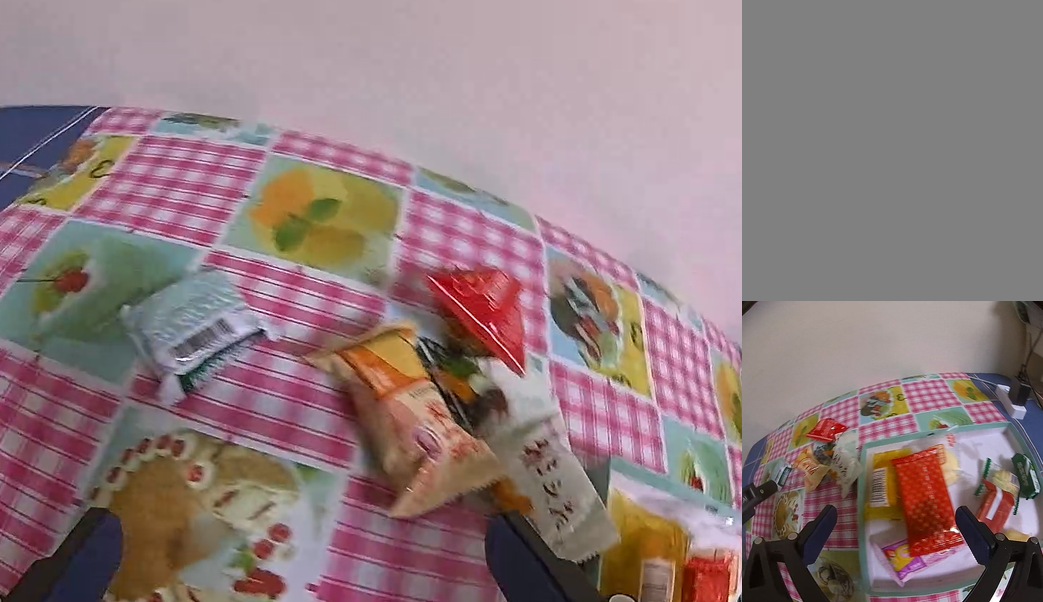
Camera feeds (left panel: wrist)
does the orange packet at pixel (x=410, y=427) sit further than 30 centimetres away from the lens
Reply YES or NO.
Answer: NO
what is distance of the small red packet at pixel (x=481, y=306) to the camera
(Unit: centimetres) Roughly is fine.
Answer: 24 centimetres
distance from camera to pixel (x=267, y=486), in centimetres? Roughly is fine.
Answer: 19 centimetres
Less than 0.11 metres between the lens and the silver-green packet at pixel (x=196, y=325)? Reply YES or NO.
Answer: NO
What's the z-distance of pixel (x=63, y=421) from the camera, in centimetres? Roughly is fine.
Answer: 18 centimetres
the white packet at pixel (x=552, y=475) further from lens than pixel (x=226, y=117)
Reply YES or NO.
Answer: NO
